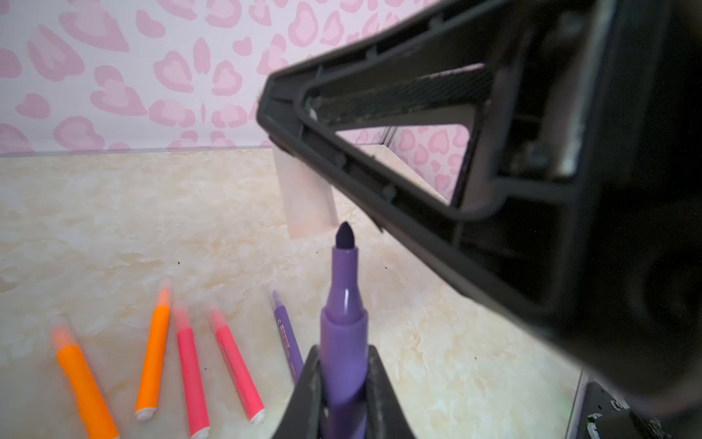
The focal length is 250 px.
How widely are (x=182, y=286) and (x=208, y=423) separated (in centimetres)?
15.1

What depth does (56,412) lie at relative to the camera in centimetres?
20.5

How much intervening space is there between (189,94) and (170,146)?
0.109 m

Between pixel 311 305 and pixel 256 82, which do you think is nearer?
pixel 311 305

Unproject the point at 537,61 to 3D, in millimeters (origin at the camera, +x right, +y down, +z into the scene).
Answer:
(38, -29, 47)

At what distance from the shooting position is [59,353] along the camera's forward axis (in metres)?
0.223

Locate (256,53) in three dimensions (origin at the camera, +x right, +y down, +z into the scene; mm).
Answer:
(-173, -312, 496)

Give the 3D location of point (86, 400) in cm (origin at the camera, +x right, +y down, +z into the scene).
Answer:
(-21.5, 14.3, 20.7)

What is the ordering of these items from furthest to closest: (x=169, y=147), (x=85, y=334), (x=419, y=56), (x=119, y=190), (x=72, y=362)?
(x=169, y=147) > (x=119, y=190) > (x=85, y=334) > (x=72, y=362) > (x=419, y=56)

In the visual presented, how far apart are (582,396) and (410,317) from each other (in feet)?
1.027

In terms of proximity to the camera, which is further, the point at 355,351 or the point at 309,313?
the point at 309,313

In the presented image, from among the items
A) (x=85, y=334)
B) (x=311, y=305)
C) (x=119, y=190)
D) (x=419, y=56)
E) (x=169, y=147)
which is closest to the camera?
(x=419, y=56)

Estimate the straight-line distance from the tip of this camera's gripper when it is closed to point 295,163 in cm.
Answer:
7.1

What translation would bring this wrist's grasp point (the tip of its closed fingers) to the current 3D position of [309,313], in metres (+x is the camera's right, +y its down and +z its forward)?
(-0.045, 0.072, 0.251)

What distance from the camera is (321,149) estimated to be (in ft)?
0.208

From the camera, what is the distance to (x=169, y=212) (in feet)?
1.248

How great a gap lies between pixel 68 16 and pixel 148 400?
0.470m

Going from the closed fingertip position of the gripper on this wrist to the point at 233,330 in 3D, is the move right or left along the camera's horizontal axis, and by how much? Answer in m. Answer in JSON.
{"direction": "left", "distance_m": 0.130}

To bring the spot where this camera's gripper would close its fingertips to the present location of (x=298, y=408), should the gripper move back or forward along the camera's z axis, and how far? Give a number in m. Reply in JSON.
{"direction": "back", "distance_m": 0.035}

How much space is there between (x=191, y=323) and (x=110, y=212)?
20.7 cm

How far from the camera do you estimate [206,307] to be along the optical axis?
305mm

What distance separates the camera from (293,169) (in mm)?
73

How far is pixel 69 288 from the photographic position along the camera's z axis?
0.269m

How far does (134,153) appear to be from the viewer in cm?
44.0

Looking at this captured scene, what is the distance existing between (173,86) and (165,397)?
0.464 meters

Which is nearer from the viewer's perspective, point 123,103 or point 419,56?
point 419,56

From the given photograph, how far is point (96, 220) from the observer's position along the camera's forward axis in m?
0.334
